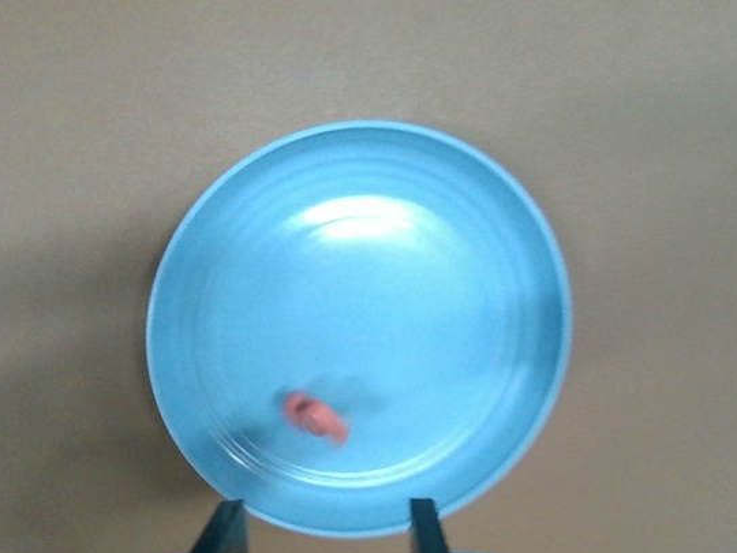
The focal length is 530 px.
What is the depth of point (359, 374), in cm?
26.3
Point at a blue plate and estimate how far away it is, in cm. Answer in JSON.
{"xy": [366, 266], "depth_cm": 25.2}
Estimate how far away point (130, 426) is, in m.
0.254
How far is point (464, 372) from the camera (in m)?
0.272
